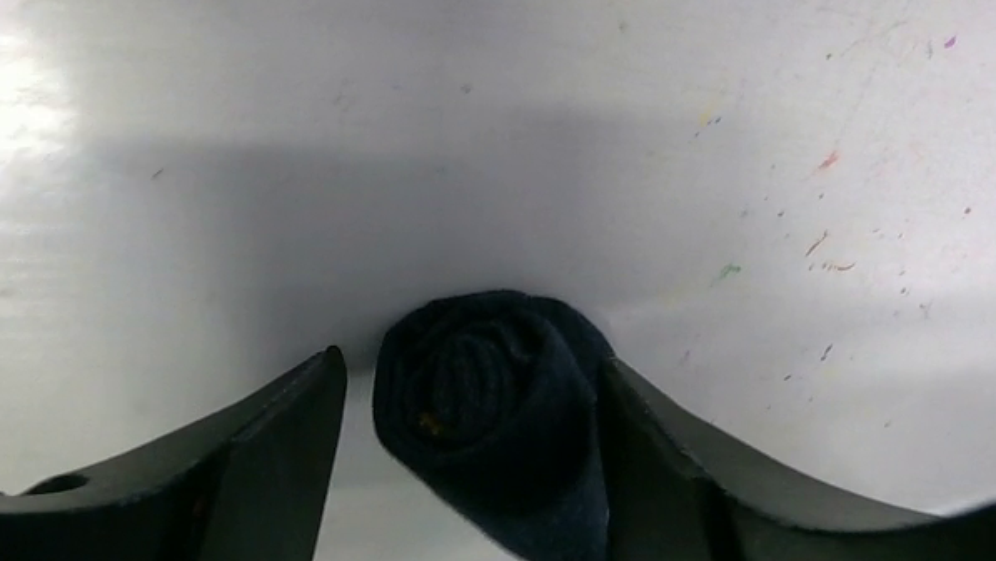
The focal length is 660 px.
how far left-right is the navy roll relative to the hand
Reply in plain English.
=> Roughly 4 mm right for the navy roll.
